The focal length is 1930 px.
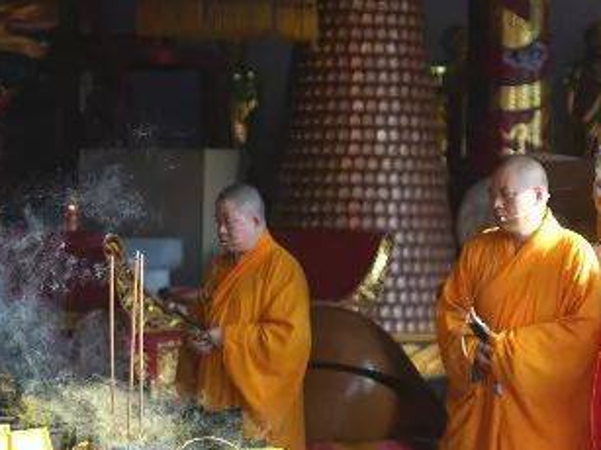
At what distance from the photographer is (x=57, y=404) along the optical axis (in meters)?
4.89

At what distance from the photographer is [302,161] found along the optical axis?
9062 mm

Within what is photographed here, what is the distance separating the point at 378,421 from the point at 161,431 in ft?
7.78

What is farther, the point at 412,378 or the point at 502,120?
the point at 502,120

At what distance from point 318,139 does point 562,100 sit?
3.25 m

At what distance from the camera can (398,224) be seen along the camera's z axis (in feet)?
29.5

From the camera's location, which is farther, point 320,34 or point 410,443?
point 320,34

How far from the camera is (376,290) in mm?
7853

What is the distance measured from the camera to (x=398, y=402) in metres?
7.03

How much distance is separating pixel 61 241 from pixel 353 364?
1.48m

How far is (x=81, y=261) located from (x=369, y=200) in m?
1.64

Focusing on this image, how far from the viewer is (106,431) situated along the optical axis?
4654mm

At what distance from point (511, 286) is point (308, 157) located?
10.6 feet

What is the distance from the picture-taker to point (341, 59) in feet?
29.4

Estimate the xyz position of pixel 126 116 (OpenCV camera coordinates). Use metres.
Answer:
(-1.06, -0.66, 11.76)

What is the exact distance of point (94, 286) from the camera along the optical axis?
24.9 ft

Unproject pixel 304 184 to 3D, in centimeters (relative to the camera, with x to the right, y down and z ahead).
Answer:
(2, -19, 905)

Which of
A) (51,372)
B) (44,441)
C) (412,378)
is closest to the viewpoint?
(44,441)

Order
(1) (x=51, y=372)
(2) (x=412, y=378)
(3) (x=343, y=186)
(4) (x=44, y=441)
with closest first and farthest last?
(4) (x=44, y=441) → (1) (x=51, y=372) → (2) (x=412, y=378) → (3) (x=343, y=186)

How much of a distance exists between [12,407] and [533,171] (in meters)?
1.89

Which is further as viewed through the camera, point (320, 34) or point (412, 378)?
point (320, 34)

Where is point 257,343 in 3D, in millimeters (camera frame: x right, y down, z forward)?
(-143, 393, 6416)

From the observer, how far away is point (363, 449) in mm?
6979
